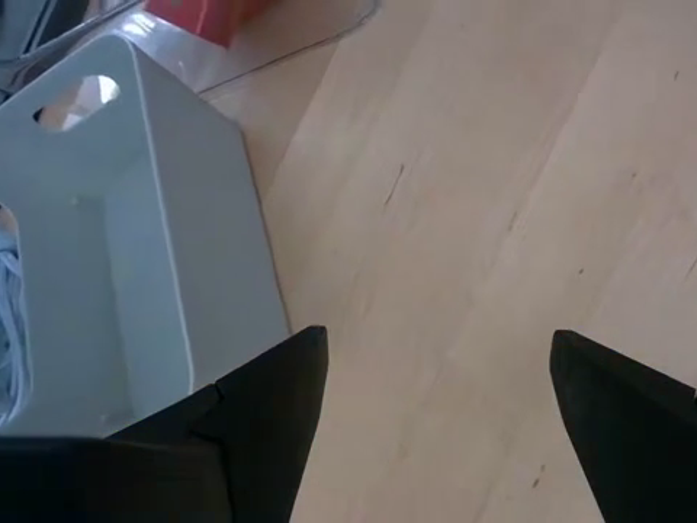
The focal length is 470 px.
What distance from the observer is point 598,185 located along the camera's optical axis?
20.1 cm

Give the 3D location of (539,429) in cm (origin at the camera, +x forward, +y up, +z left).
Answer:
(19.9, -7.4, -8.5)

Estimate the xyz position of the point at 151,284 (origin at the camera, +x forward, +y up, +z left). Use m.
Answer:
(0.316, -0.015, 0.126)

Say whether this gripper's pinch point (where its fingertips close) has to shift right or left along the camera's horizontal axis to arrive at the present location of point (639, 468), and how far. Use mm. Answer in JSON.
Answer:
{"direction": "right", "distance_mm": 24}

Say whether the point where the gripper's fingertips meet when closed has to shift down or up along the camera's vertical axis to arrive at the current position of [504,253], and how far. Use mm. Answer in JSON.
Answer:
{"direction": "up", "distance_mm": 24}

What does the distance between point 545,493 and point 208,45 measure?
0.330 m

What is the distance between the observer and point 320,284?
26.1 cm

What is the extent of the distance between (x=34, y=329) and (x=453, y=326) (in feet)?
0.767

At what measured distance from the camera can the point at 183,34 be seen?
338mm

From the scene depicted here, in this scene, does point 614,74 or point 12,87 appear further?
point 12,87

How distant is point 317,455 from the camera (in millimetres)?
248

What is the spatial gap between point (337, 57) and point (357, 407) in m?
0.197

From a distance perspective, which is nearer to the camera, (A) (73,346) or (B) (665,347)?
(B) (665,347)

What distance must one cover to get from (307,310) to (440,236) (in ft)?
0.278

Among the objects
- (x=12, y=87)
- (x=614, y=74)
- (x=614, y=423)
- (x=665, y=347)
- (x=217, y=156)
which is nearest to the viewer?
(x=614, y=423)

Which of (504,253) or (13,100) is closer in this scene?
(504,253)

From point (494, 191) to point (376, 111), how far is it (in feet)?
0.268

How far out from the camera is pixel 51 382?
0.278 meters

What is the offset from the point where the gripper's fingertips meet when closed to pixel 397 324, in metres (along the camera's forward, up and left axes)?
(0.129, -0.012, -0.004)

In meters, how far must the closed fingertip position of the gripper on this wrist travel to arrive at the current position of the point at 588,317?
0.122

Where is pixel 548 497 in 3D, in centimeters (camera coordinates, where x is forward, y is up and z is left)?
(19.4, -10.2, -8.6)

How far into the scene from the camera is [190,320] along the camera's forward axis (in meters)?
0.195

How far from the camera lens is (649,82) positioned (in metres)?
0.196

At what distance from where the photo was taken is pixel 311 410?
95mm

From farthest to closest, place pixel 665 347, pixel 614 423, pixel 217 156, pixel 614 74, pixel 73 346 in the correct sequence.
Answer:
pixel 73 346 → pixel 217 156 → pixel 614 74 → pixel 665 347 → pixel 614 423

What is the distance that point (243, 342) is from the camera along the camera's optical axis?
8.71 inches

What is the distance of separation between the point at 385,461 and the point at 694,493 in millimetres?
189
